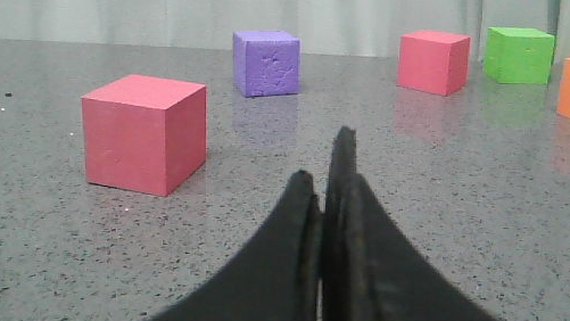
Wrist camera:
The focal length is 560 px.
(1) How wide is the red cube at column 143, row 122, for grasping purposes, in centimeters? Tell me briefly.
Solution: For the red cube at column 143, row 122, the width is 7.9 cm.
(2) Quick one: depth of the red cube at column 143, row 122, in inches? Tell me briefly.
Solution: The distance from the camera to the red cube at column 143, row 122 is 13.9 in.
